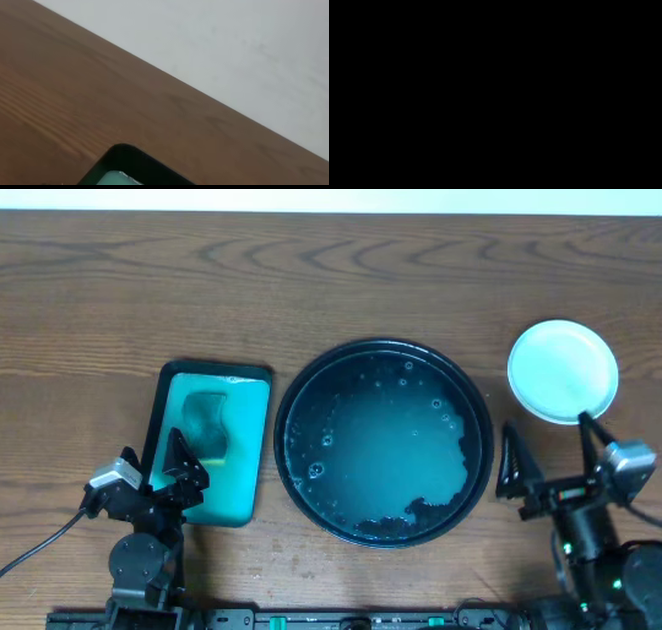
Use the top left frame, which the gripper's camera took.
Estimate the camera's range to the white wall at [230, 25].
Around 56.3cm.
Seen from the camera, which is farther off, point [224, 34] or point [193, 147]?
Probably point [224, 34].
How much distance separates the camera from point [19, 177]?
That's 26.7cm.
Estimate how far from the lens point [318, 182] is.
It's roughly 52.2cm from the lens.
